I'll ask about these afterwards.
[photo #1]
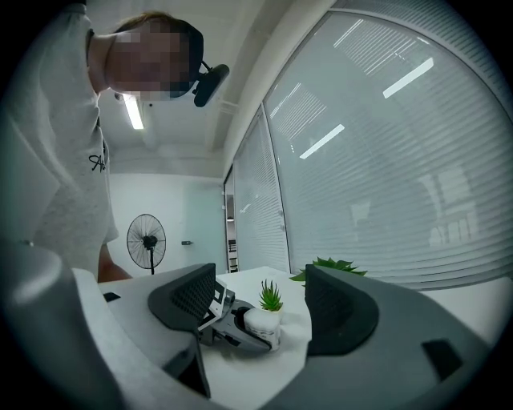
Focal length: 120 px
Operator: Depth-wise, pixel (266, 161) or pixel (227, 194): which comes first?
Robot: Pixel (266, 161)
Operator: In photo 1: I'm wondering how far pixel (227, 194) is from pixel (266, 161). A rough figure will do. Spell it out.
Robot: One hundred ninety-three centimetres
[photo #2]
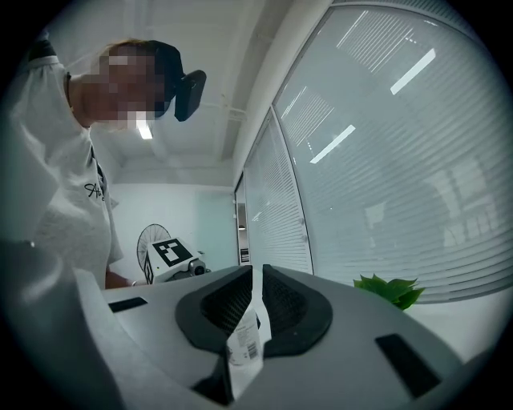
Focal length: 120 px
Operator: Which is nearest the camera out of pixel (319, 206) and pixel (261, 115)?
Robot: Pixel (319, 206)
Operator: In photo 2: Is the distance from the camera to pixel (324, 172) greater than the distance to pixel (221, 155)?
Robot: No
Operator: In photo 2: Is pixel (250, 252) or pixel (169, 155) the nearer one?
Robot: Pixel (250, 252)
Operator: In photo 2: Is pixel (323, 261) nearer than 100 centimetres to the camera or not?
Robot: Yes
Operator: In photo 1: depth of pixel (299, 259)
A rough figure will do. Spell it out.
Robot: Sixty-four centimetres
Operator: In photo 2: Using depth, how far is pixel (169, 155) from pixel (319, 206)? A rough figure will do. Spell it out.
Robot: Three hundred forty-five centimetres
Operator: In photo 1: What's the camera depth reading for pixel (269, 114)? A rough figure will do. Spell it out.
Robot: Ninety-five centimetres
